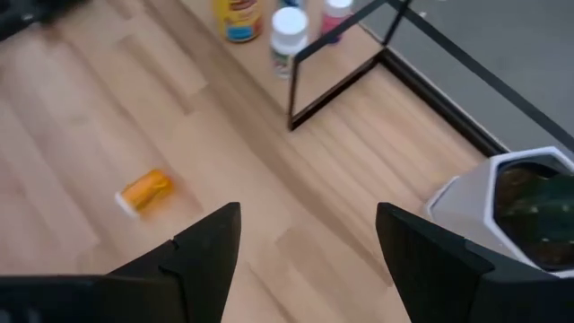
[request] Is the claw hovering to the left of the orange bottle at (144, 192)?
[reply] no
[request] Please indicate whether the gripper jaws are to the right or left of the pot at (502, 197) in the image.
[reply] left
